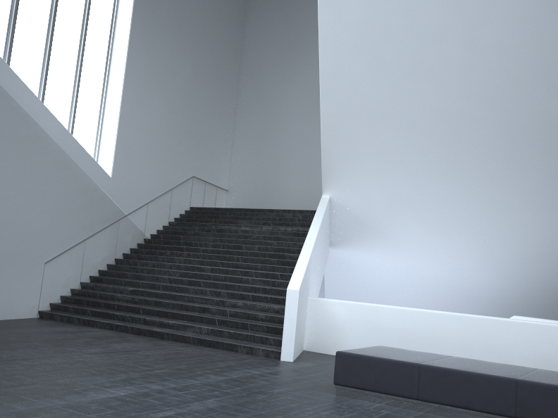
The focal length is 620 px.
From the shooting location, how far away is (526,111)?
11424mm

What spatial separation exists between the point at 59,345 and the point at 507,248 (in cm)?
974

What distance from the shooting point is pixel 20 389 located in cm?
700

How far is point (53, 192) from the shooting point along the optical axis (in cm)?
1494

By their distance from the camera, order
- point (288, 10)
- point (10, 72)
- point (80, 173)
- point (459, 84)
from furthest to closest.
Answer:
point (288, 10) → point (80, 173) → point (10, 72) → point (459, 84)

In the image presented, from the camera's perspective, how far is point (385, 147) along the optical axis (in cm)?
1434

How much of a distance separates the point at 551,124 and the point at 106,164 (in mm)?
11510

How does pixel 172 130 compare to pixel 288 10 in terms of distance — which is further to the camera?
pixel 288 10

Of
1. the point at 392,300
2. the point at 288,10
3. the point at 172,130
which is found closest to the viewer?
the point at 392,300

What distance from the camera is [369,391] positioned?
7.97m

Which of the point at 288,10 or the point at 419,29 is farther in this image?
the point at 288,10

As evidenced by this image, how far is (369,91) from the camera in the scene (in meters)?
13.4

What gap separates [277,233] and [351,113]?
5017mm

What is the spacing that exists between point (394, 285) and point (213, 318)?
703 cm

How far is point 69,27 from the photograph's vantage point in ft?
52.8

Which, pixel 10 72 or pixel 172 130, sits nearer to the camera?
pixel 10 72

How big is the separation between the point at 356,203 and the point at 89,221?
698 cm

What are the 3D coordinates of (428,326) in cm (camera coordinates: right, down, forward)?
(277, 217, 1151)

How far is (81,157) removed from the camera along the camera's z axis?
1591cm

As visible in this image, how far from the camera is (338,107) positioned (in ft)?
47.0

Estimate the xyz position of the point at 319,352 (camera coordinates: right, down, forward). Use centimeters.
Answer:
(82, 289, 1266)

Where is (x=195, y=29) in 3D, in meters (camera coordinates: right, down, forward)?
(-2.90, -6.27, 21.74)

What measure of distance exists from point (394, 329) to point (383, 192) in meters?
4.54
